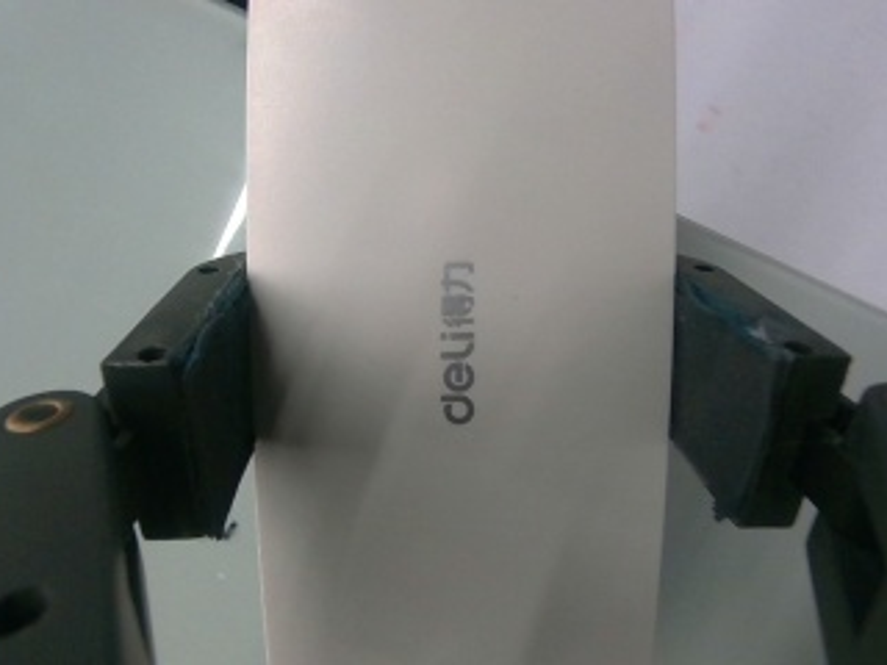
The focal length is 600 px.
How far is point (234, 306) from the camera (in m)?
0.09
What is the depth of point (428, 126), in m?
0.09
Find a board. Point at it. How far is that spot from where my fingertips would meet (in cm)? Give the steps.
Where the fingertips would meet: at (445, 306), depth: about 10.8 cm
Board: at (461, 123), depth: about 8.8 cm
Forward = object depth - fingertip depth = 8.8 - 10.8 = -2.0 cm
Right of the fingertips: about 0.2 cm
Down from the fingertips: about -2.6 cm
Straight-line distance = sqrt(forward^2 + right^2 + down^2) = sqrt((-2.0)^2 + 0.2^2 + (-2.6)^2) = 3.3 cm
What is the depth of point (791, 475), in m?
0.07
